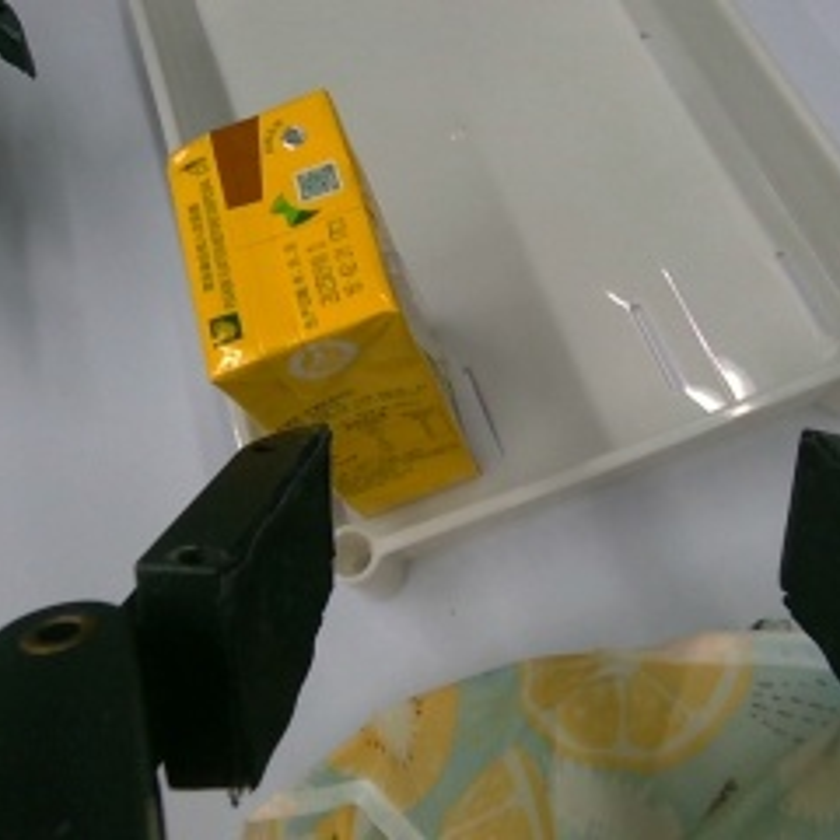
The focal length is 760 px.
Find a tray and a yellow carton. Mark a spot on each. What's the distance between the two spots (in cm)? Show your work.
Tray: pixel (670, 281), depth ≈ 26.9 cm
Yellow carton: pixel (313, 355), depth ≈ 15.3 cm
Gap across the image ≈ 10.6 cm
Depth gap = 26.9 - 15.3 = 11.6 cm
Distance = √(gap across the image² + depth gap²) = √(10.6² + 11.6²) = 15.7 cm
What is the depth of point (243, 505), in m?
0.078
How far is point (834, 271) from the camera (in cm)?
25.6
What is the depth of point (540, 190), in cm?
29.0
